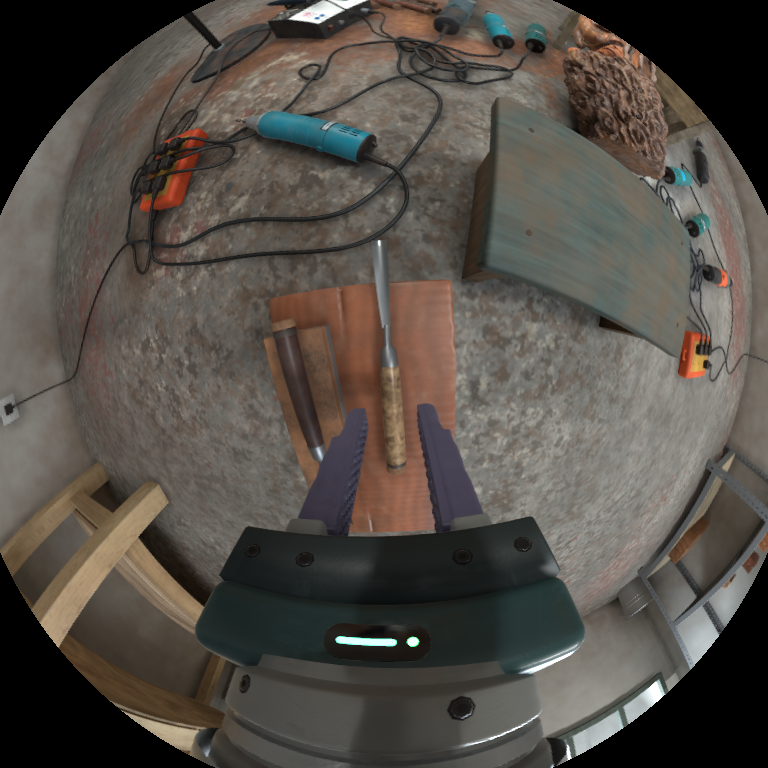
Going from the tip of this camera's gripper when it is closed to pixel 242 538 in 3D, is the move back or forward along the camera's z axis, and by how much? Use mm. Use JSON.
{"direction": "back", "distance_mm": 114}

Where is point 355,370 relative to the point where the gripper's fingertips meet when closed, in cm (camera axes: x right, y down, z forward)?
(-3.0, -3.4, 5.0)

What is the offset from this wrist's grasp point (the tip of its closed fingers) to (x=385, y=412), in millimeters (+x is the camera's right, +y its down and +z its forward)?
(-4, 2, 44)

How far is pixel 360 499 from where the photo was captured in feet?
0.857

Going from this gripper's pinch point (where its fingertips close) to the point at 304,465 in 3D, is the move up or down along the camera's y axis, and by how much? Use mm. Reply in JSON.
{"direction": "down", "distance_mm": 53}

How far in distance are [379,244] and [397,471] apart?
0.197 meters

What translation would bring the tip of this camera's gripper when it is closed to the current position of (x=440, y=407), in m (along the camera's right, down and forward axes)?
(0.046, -0.001, 0.057)

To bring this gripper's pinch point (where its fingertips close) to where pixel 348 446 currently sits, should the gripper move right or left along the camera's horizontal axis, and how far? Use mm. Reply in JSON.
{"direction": "left", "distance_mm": 23}

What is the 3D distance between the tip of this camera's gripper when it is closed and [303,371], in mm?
72

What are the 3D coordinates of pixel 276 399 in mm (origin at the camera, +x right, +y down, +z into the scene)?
(-172, 25, 380)

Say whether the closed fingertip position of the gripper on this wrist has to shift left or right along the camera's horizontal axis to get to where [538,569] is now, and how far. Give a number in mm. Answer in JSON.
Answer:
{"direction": "right", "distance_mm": 28}

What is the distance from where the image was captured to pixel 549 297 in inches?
12.36

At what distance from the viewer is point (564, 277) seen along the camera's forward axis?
0.163m

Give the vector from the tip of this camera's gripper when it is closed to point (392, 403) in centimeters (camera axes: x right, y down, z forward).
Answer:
(0.1, -0.6, 3.9)

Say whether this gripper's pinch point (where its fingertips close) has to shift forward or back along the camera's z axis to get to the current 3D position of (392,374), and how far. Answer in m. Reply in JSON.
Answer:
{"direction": "forward", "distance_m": 0.034}

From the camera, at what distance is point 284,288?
32.7cm

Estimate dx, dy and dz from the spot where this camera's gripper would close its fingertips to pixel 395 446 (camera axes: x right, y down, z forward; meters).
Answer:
(0.005, 0.032, 0.050)

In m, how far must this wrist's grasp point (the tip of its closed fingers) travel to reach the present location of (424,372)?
0.065
